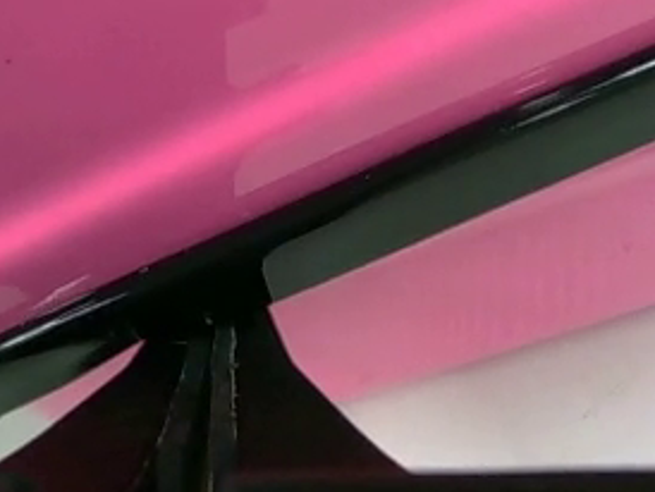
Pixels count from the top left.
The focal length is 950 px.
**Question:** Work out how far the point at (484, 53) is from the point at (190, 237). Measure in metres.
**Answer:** About 0.040 meters.

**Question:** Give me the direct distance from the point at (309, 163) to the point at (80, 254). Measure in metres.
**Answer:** Around 0.029 meters, point to point.

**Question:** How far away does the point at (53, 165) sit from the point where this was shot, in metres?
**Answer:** Estimated at 0.103 meters.

